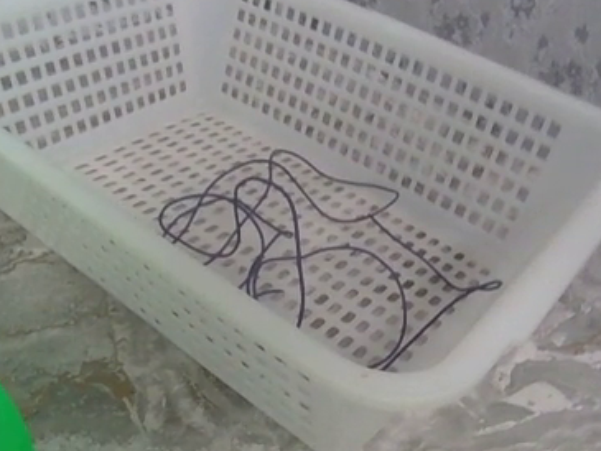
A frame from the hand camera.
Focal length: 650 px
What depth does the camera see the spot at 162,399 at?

Approx. 0.304 m

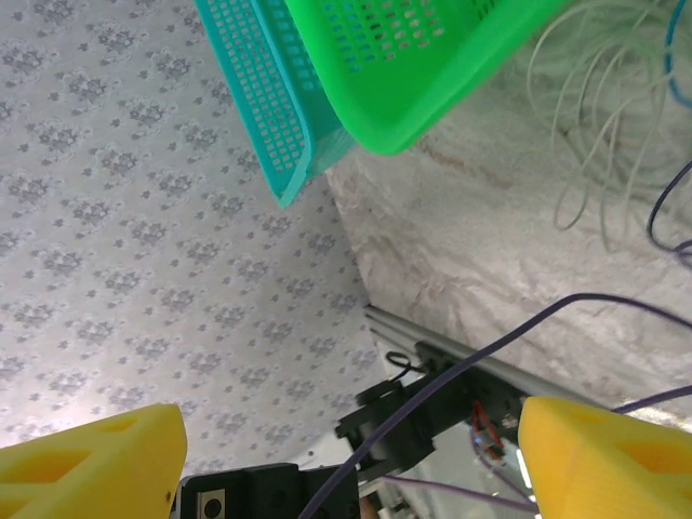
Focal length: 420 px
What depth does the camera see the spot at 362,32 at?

Approx. 0.271 m

